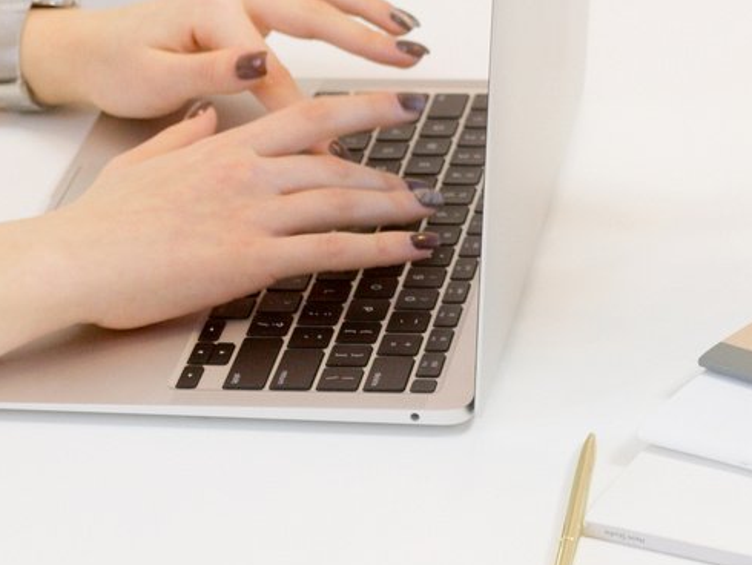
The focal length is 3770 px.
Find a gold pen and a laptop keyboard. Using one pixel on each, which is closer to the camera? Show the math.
Gold pen: pixel (565, 550), depth ≈ 132.9 cm
Laptop keyboard: pixel (366, 303), depth ≈ 149.1 cm
Compare the depths: 132.9 < 149.1
Closer: gold pen
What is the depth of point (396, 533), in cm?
135.5
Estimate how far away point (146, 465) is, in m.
1.398
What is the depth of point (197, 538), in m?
1.355
